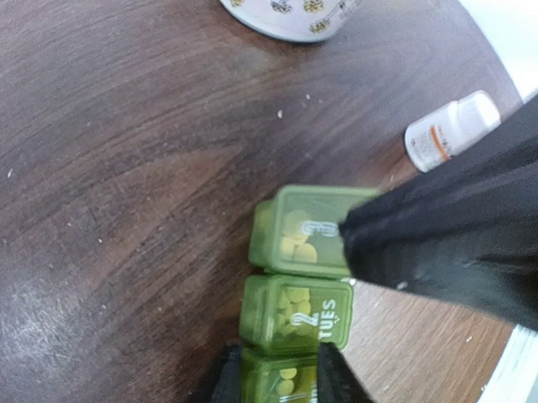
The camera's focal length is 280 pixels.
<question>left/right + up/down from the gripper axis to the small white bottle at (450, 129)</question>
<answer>Right: 3.7 inches / up: 2.9 inches.</answer>
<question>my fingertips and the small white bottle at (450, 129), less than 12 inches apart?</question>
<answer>Yes.</answer>
